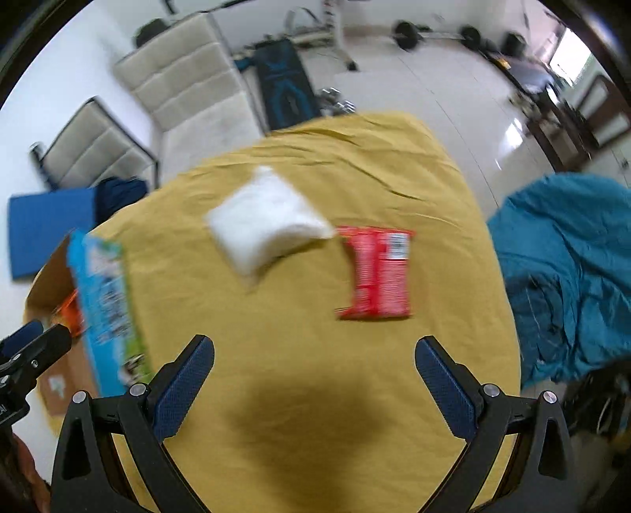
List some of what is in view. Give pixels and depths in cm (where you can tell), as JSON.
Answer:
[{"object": "cloth", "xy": [316, 347], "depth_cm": 25.9}, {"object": "box", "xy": [99, 300]}, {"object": "white bag", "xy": [262, 223], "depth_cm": 25.8}]

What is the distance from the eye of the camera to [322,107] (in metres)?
1.12

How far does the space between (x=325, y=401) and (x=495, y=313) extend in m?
0.24

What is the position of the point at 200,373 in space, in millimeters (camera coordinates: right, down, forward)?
(-53, 48, 91)

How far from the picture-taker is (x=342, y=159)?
0.29 metres

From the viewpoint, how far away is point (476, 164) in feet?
3.39

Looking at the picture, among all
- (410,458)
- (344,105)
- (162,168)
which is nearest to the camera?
(410,458)

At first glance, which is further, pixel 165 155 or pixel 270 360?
pixel 165 155

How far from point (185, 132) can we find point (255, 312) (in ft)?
2.96

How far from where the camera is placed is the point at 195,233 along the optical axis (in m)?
0.30

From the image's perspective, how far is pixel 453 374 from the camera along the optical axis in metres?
0.07

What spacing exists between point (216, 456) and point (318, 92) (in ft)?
5.71

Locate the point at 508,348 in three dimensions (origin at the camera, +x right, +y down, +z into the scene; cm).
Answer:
(25.7, 10.7, 22.6)

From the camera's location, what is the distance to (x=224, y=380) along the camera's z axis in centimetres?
26.6

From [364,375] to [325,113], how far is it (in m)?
1.34

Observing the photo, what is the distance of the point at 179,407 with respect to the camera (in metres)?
0.07

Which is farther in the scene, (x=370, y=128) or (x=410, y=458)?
(x=370, y=128)

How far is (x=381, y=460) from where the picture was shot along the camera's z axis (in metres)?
0.22
